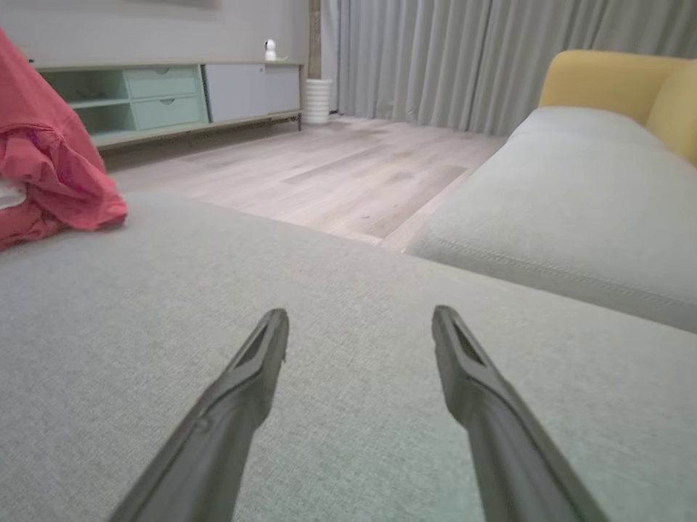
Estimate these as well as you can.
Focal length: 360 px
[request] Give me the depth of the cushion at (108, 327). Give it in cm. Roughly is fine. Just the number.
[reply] 24
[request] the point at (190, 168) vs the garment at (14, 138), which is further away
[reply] point at (190, 168)
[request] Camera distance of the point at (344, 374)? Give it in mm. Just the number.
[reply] 205
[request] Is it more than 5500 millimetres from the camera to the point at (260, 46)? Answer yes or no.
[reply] no
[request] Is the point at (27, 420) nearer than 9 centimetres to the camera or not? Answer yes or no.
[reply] no
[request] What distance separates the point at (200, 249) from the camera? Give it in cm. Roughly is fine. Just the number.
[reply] 35
